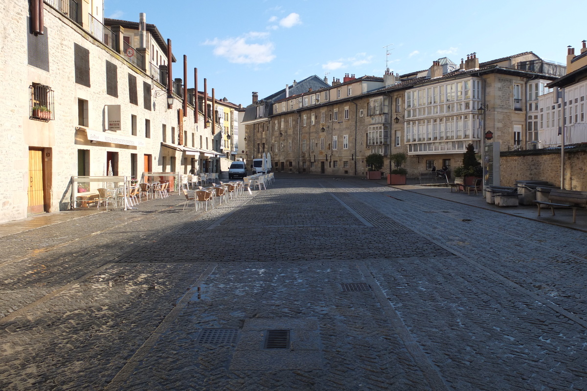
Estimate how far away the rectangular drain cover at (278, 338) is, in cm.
421.5
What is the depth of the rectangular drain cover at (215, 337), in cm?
432.2
